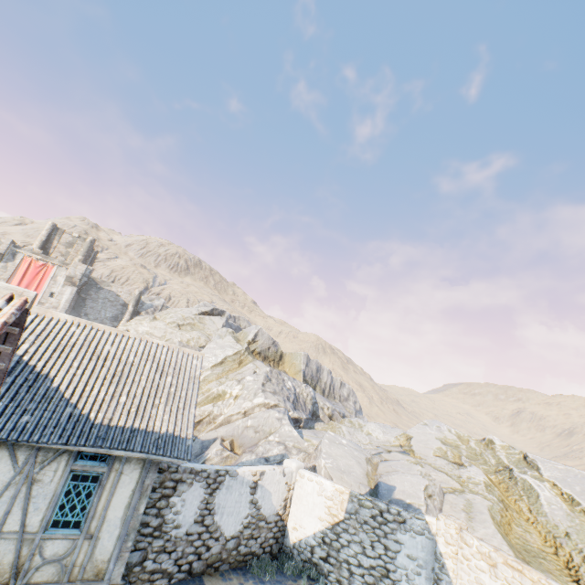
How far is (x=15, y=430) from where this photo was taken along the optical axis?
6688 mm

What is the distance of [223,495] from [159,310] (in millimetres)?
37254

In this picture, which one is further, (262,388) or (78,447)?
(262,388)

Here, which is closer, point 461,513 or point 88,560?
point 88,560

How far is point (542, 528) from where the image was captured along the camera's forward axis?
11.3 metres

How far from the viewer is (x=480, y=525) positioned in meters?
11.0

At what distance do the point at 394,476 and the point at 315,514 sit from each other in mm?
4063

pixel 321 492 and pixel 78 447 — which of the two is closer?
pixel 78 447

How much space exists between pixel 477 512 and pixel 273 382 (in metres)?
15.8

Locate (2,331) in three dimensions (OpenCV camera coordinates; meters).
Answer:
(-4.76, 0.64, 4.80)

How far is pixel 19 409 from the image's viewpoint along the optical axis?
7012 millimetres

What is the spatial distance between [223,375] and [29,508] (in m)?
23.8

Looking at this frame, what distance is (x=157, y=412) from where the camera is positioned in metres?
8.73

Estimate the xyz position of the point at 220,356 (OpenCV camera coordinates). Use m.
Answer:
(-7.77, 6.88, 31.69)

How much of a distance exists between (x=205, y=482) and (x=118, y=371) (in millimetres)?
4464

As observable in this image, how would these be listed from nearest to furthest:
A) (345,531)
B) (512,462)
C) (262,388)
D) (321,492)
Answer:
1. (345,531)
2. (321,492)
3. (512,462)
4. (262,388)

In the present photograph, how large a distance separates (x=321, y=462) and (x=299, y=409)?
36.9ft

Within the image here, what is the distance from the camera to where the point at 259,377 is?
24.1 meters

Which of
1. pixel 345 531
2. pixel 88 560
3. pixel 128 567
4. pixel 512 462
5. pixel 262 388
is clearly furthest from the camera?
pixel 262 388

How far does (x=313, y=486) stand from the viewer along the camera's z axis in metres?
11.6

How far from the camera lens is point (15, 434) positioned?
21.6ft

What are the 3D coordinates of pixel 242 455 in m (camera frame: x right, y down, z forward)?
(-2.81, 9.20, 16.48)

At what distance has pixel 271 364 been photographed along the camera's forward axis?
111 ft
